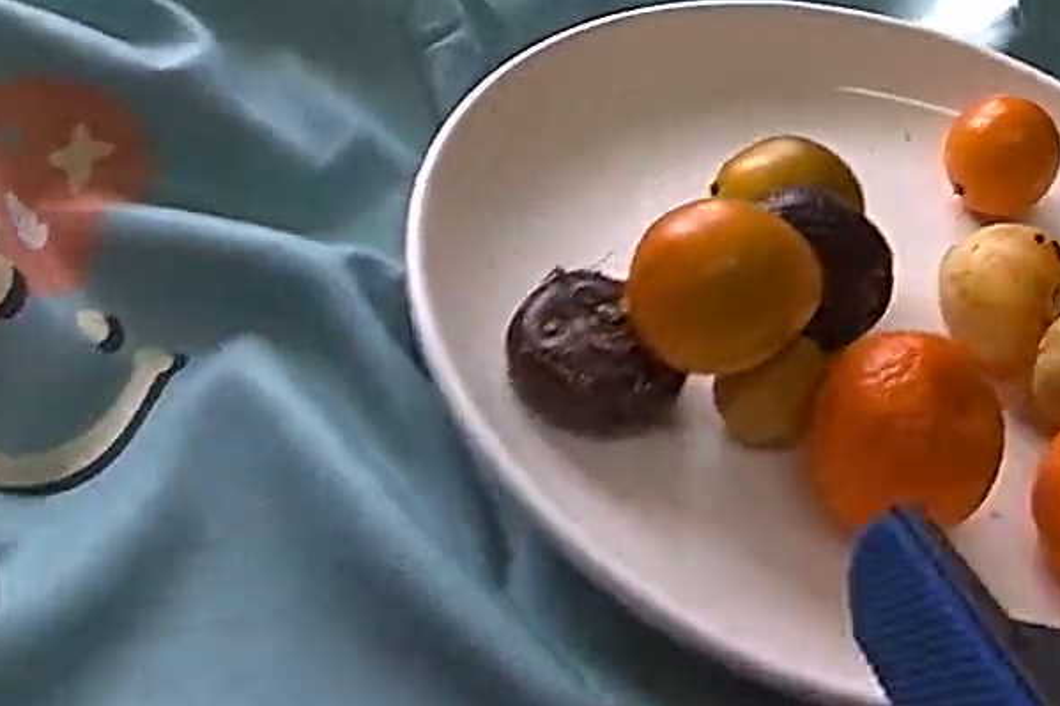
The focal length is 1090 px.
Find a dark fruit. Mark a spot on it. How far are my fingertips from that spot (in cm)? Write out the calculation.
Where the fingertips would meet: pixel (412, 486), depth: about 13.1 cm
Dark fruit: pixel (576, 361), depth: about 23.9 cm
Ahead = object depth - fingertip depth = 23.9 - 13.1 = 10.8 cm
Right of the fingertips: about 3.6 cm
Down from the fingertips: about 0.1 cm
Straight-line distance = sqrt(ahead^2 + right^2 + down^2) = sqrt(10.8^2 + 3.6^2 + 0.1^2) = 11.4 cm
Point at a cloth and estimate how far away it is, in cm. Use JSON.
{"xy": [133, 57], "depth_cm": 30.7}
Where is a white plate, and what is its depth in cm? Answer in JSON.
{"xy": [614, 122], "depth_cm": 32.5}
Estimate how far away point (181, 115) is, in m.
0.307
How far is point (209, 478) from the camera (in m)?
0.236
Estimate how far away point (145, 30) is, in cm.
32.4
